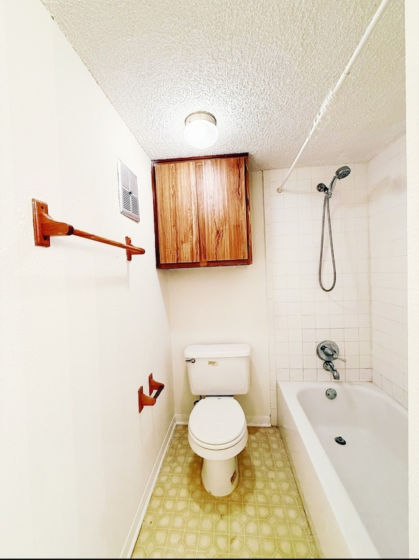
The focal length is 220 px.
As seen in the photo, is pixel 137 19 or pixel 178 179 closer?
pixel 137 19

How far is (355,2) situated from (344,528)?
1.21m

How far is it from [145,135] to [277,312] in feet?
4.54

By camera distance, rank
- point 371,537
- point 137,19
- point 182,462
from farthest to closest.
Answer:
point 182,462, point 137,19, point 371,537

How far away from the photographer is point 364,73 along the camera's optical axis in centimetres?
83

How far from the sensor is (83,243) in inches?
28.2

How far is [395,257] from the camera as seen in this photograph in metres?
1.28

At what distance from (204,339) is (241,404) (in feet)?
1.86

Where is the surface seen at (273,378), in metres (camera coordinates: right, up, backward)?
(0.48, -0.73, -1.66)

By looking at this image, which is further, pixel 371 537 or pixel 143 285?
pixel 143 285

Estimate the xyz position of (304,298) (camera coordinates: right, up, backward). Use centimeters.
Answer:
(69, -13, -162)

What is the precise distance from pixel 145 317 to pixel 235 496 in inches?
32.4

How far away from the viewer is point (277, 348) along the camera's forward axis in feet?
5.39

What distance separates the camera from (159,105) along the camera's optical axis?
0.94m

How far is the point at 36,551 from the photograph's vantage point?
0.40 meters

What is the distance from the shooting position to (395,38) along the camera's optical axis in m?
0.71

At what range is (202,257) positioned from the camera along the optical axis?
1434mm

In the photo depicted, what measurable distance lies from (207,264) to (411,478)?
3.92 feet

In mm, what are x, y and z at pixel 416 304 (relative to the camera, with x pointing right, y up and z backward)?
(395, -48, -424)

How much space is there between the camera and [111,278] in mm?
876

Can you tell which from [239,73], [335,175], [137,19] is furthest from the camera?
[335,175]

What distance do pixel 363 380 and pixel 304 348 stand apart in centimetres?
46
